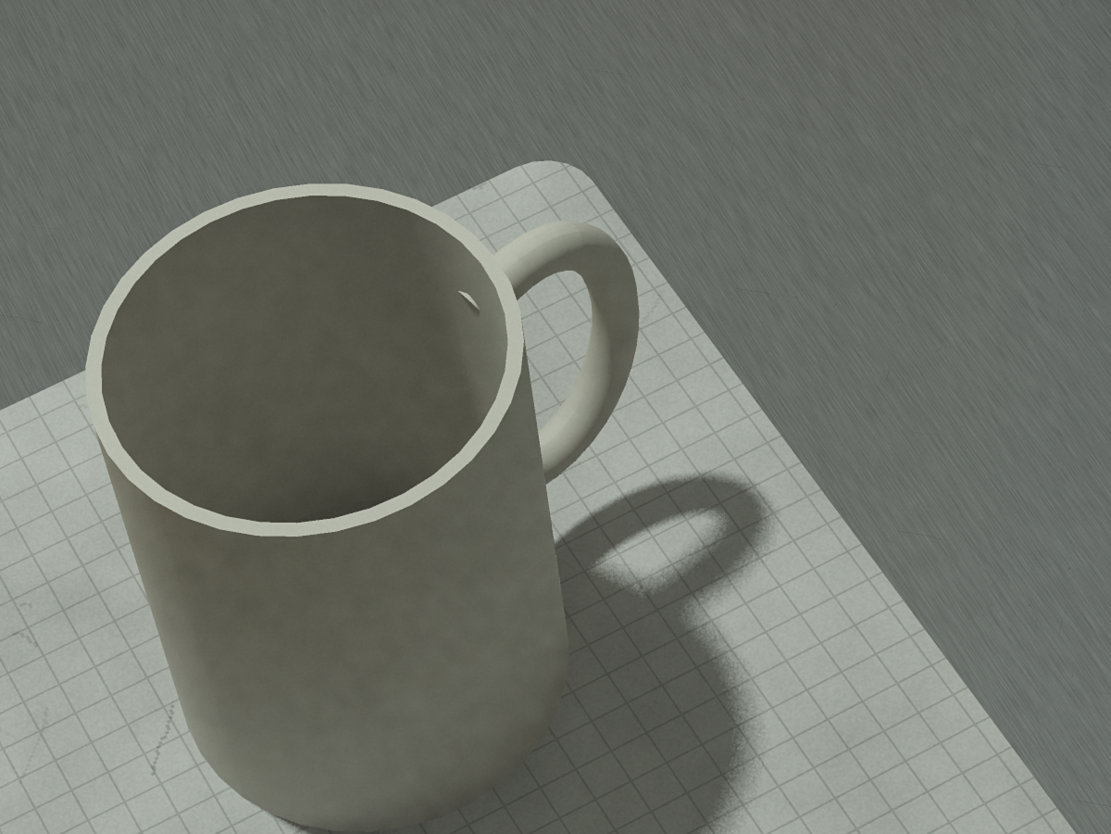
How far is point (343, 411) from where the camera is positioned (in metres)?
0.770

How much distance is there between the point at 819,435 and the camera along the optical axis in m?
1.948

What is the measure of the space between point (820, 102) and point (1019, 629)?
0.371 m

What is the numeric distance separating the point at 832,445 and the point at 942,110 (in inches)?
9.44

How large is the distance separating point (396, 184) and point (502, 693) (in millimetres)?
1356

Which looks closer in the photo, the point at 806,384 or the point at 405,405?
the point at 405,405

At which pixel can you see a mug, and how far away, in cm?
[334, 416], 77.1 cm

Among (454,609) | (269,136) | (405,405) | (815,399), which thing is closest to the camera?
(454,609)

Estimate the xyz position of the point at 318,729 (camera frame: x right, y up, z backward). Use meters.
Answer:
(-0.047, -0.061, -0.720)

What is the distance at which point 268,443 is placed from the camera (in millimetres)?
770

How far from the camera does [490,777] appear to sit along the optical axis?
752 mm

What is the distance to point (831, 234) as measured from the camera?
2.027 m

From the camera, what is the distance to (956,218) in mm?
2027

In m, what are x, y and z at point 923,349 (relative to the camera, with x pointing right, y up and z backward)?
(0.198, 0.036, -1.976)

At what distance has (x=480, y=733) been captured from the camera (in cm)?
73.8

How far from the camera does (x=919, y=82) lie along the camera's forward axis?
6.849 ft

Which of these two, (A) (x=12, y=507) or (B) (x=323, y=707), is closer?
(B) (x=323, y=707)
